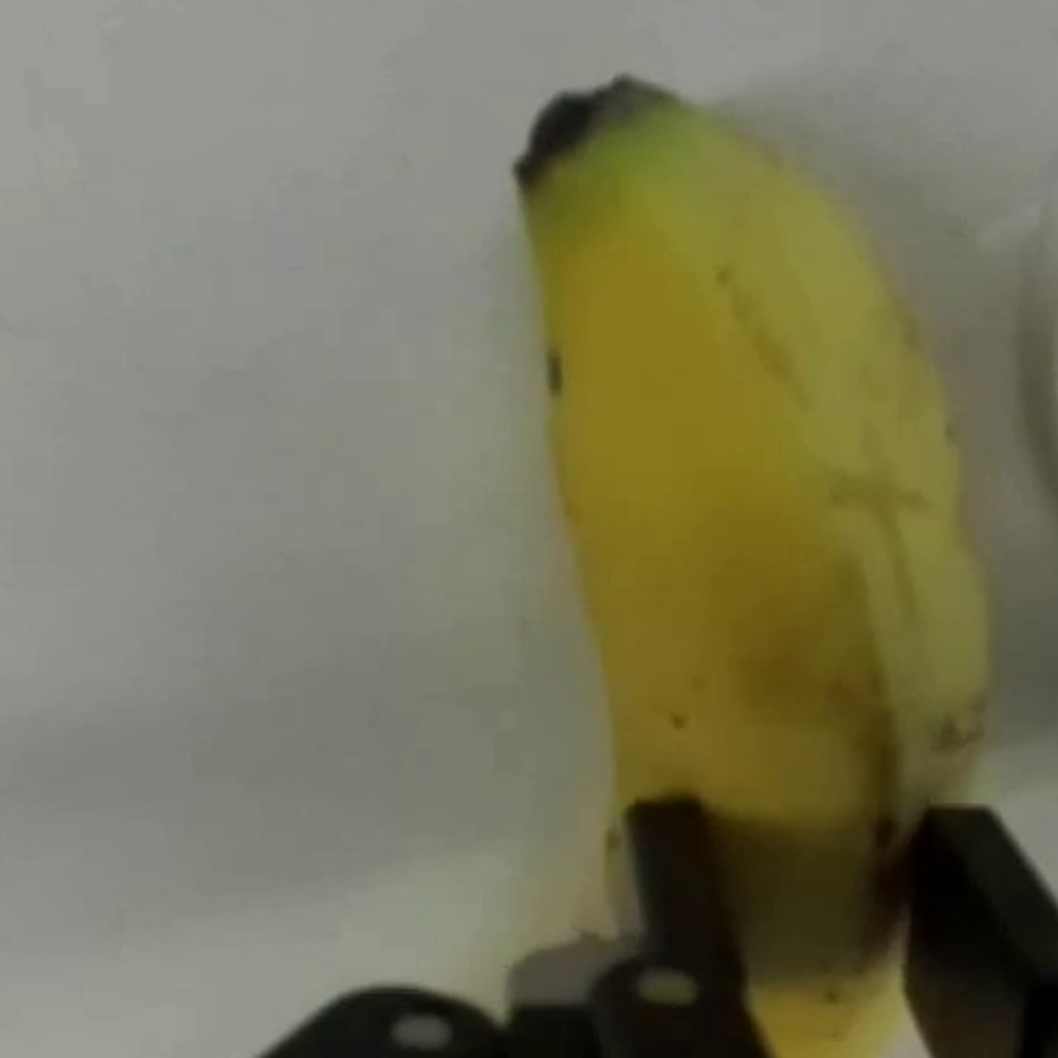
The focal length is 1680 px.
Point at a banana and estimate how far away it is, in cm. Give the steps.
Position in the image: (749, 407)
Endpoints: (587, 619), (968, 545)
Apparent span = √((968 - 587)² + (619 - 545)²) = 388 px
True span ≈ 3.6 cm
Depth = focal length × true span / apparent span = 1680 × 3.6 / 388 = 15.6 cm
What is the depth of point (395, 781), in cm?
20.3
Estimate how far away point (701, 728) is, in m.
0.161
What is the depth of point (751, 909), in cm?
17.0
